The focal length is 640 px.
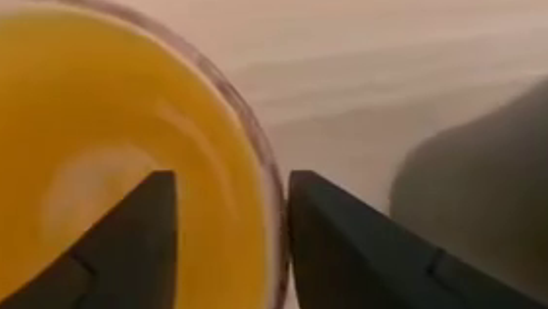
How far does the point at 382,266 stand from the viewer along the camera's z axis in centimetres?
7.5

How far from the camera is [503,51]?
0.216 m

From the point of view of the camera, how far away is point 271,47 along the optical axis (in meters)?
0.210

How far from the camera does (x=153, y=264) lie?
0.074m

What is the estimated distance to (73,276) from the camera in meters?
0.067

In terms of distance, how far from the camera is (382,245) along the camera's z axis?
3.20 inches

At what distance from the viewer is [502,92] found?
0.709 ft

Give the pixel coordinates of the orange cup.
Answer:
(20, 190)

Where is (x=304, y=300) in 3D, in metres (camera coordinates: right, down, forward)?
(0.004, 0.022, 0.100)

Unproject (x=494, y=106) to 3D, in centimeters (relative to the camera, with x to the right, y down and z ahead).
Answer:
(7.0, -1.6, 21.6)

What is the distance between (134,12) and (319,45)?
0.207 ft

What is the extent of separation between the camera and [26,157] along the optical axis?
0.395 feet

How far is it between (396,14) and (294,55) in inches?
1.43

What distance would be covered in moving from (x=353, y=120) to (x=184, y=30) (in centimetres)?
6.3
